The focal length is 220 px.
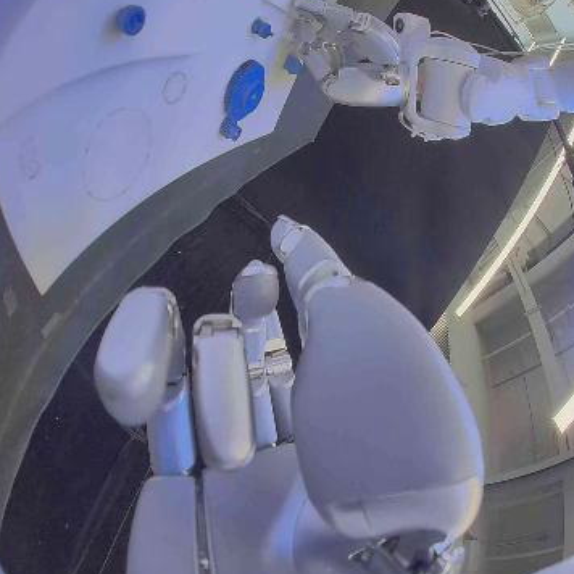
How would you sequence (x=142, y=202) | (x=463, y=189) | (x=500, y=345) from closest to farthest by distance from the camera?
1. (x=142, y=202)
2. (x=463, y=189)
3. (x=500, y=345)

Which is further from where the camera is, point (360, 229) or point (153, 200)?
point (360, 229)

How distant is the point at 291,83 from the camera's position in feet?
1.01

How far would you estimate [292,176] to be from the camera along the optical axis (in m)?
0.91

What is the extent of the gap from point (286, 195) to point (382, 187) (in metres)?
0.44

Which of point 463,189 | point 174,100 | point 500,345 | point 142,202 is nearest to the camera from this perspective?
point 174,100

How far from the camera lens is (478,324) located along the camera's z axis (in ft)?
7.28

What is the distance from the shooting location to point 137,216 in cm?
19.9

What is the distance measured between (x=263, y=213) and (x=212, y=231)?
0.25m

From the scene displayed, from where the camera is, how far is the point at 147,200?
7.86 inches

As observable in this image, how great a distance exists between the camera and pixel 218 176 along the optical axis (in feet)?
1.04

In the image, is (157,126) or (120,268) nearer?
(157,126)

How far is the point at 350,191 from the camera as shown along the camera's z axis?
0.92 metres

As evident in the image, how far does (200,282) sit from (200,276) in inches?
0.73

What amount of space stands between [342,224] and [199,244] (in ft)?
2.08

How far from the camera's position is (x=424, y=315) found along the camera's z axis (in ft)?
3.90

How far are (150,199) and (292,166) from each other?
788 mm

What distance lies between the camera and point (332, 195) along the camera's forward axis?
937 millimetres

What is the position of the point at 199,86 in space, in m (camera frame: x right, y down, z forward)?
(-0.083, -0.146, 0.162)

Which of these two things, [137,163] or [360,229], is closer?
[137,163]

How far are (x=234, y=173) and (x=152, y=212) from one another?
0.589 feet

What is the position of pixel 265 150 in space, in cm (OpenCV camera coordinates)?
(-4.9, -22.6, 42.2)

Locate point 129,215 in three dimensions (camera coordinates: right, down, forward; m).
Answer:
(-0.157, -0.059, 0.185)
